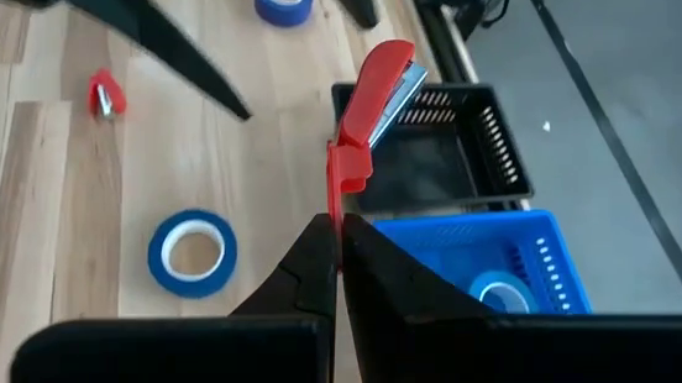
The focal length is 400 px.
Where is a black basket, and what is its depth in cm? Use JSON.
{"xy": [446, 156], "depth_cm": 38.3}
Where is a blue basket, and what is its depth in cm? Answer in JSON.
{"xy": [467, 245], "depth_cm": 33.9}
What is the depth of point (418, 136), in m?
0.39
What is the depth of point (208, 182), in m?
0.33
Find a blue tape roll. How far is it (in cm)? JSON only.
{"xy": [193, 221], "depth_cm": 29.3}
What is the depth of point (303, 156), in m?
0.36
